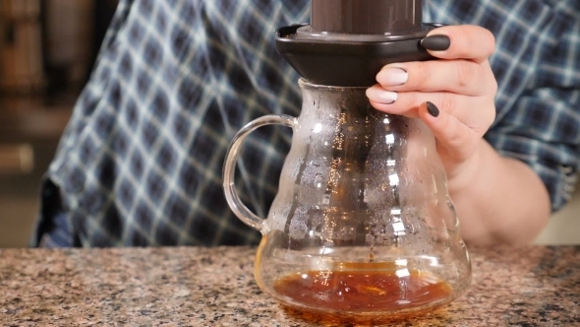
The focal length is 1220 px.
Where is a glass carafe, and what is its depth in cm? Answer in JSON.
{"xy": [356, 213], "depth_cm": 65.6}
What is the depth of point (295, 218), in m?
0.672
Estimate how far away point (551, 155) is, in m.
0.916
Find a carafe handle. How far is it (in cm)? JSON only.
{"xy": [232, 166], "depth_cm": 68.9}
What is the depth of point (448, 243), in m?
0.676
